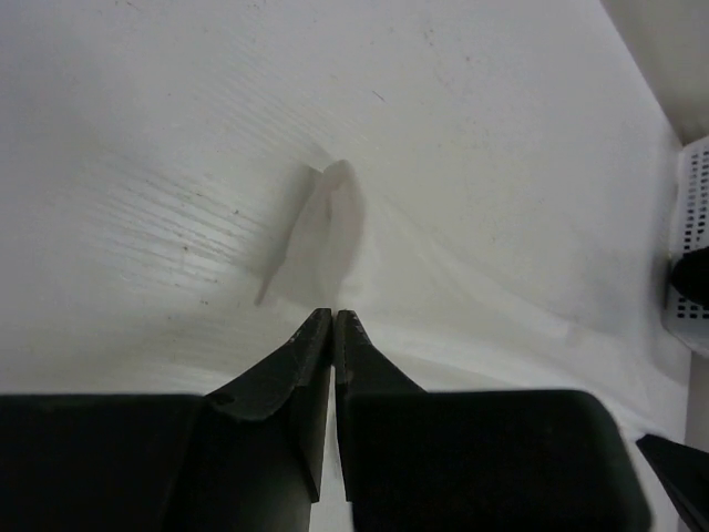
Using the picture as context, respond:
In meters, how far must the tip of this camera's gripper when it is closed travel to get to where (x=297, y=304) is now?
0.070

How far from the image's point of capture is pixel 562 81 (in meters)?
0.394

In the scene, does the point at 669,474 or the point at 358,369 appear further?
the point at 669,474

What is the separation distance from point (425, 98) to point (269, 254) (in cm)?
15.3

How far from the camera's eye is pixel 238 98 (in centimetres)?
19.7

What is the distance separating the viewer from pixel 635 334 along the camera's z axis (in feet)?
1.677

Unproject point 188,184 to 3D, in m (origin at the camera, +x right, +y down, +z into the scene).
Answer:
(-0.067, -0.037, 0.183)

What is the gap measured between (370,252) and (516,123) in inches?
7.52

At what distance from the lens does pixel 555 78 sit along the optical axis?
386 mm

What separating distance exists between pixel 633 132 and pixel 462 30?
33.2cm

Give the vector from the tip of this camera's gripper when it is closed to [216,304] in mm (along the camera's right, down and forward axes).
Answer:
(-53, -2, 41)

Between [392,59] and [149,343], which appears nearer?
[149,343]

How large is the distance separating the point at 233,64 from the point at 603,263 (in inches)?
16.57

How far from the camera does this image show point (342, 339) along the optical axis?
0.112 meters

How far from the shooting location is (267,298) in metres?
0.206

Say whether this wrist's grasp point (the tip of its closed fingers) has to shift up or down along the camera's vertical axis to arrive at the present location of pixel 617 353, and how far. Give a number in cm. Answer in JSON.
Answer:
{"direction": "down", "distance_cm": 7.3}

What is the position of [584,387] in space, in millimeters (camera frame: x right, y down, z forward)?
(235, 114, 423)

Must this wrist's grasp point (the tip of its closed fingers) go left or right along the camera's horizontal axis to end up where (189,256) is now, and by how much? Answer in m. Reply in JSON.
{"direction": "left", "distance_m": 0.062}

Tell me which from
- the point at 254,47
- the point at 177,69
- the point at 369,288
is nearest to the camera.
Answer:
the point at 177,69

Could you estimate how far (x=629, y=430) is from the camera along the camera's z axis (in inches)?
19.73

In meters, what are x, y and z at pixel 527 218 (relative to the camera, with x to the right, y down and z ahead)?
(0.150, -0.044, 0.355)

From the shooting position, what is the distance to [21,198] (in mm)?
148

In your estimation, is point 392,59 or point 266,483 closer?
point 266,483

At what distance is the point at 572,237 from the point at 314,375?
0.378 m

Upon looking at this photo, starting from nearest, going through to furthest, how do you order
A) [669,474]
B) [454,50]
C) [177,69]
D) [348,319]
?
[348,319] → [177,69] → [454,50] → [669,474]

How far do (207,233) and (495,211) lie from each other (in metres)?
0.223

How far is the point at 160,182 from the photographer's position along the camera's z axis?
176 mm
